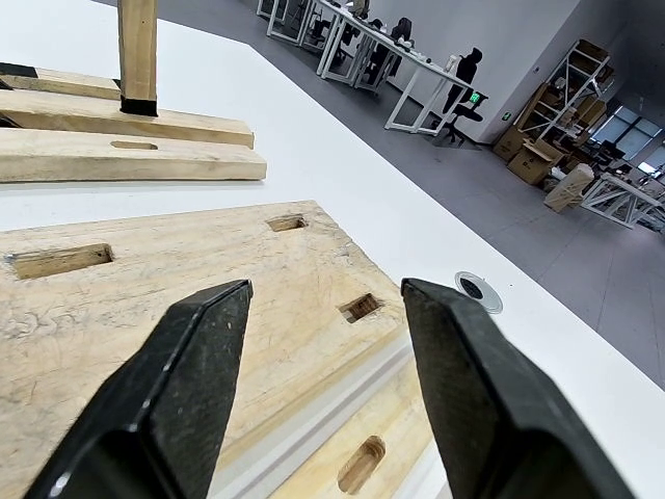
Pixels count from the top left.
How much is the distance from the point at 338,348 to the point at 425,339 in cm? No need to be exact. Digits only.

10

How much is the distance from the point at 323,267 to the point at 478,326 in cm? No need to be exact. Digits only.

16

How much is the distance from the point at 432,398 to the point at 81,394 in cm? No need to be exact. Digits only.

12

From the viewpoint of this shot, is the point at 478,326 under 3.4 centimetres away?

No.

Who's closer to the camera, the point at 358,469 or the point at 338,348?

point at 358,469

